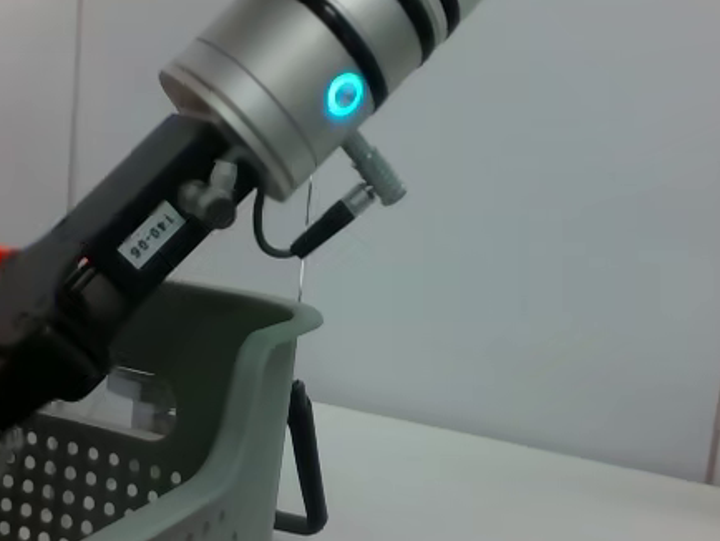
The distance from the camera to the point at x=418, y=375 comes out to 96.6 centimeters.
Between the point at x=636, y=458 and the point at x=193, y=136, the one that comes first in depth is the point at x=193, y=136.
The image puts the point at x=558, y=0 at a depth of 89.4 centimeters.
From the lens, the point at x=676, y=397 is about 88.9 centimeters away.
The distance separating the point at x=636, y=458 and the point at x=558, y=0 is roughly 40.5 centimeters.
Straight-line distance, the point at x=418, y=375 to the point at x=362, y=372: 5.7 centimeters.
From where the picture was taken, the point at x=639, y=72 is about 87.8 centimeters away.
